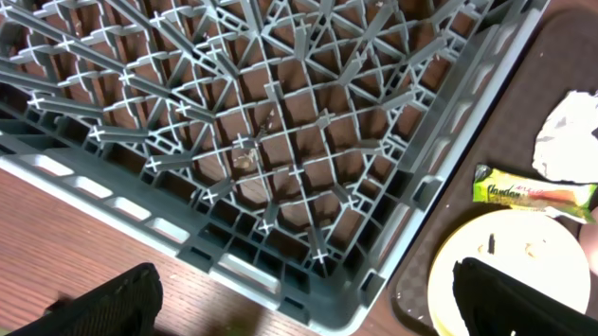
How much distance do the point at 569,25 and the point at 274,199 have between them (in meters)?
0.387

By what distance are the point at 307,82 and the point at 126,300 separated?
284 millimetres

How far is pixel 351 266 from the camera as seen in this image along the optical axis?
0.322 m

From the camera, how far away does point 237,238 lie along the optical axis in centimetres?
33.2

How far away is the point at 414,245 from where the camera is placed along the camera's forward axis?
356 mm

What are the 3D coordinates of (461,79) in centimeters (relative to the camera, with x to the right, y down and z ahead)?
(16.3, -8.8, 30.5)

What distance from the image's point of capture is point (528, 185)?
34.6 cm

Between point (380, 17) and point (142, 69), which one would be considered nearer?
point (380, 17)

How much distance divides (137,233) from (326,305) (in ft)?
0.593

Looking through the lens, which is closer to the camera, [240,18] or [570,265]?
[240,18]

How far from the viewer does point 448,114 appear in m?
0.292

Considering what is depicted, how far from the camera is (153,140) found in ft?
1.089

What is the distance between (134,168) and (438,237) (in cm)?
35.5

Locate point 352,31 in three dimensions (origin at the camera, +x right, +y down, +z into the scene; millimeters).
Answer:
(57, -147, 331)

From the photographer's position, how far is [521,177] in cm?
34.7

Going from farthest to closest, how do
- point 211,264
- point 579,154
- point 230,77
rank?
point 579,154 → point 230,77 → point 211,264

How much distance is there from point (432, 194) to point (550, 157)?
19.4 centimetres

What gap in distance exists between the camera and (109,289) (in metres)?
0.075

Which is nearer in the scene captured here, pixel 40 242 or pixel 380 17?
pixel 380 17

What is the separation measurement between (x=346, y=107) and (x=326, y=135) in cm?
3.8

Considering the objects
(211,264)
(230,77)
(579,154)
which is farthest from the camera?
(579,154)

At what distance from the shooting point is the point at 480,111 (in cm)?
25.1

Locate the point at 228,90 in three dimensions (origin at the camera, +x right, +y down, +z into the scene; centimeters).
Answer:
(-7.5, -8.3, 33.0)
